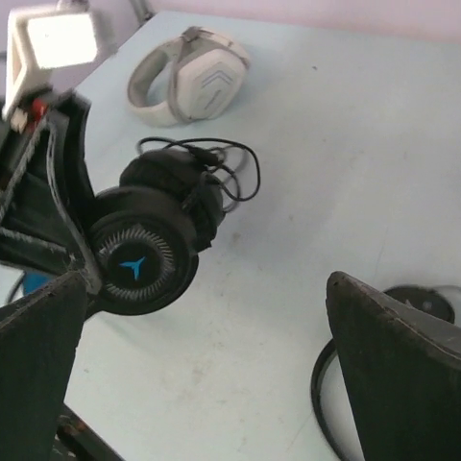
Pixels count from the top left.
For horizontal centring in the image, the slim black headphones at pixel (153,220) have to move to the right.
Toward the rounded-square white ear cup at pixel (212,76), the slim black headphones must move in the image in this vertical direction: up.
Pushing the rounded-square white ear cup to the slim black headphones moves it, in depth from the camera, closer
